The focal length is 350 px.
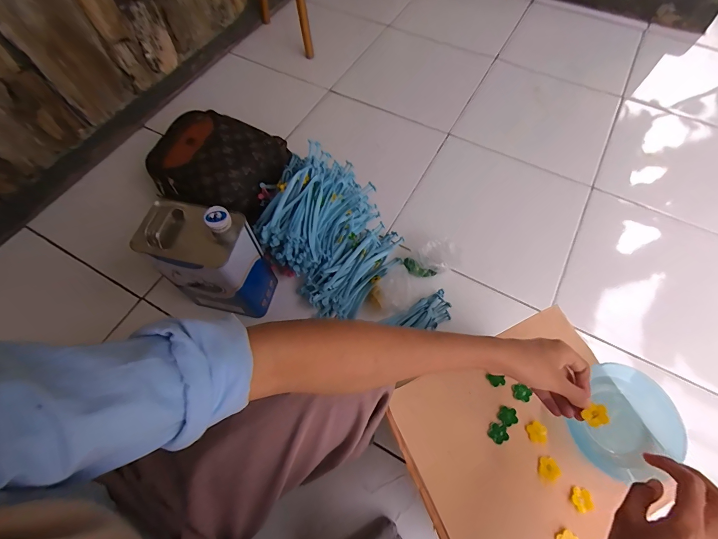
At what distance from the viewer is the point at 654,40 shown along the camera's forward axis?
1.188m

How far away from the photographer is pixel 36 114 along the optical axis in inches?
30.40

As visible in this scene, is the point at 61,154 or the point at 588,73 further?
the point at 588,73

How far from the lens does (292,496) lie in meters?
0.607

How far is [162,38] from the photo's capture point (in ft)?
2.905

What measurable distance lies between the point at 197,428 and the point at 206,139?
675mm

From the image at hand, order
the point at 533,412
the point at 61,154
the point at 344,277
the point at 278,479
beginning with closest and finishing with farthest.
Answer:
the point at 278,479 → the point at 533,412 → the point at 344,277 → the point at 61,154

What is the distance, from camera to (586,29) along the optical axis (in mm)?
1131

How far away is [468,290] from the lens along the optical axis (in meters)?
0.753

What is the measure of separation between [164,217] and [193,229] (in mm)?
46

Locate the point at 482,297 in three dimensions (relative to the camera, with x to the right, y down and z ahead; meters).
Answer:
(0.266, 0.060, 0.747)

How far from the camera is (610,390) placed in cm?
43.0

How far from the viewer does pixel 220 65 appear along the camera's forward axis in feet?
3.489

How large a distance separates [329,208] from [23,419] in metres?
0.593

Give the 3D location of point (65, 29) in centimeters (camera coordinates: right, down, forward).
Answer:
(-62.9, -51.4, 74.6)

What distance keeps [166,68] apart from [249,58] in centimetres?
25.5

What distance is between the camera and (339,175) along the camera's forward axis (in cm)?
71.3

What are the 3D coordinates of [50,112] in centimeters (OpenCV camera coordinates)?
(-69.7, -35.5, 78.7)

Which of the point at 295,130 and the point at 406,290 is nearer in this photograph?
the point at 406,290

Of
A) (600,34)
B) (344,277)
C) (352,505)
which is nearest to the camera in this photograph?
(352,505)

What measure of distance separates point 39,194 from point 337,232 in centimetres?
70.8

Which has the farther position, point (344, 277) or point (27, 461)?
point (344, 277)

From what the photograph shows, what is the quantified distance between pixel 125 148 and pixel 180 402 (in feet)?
3.092
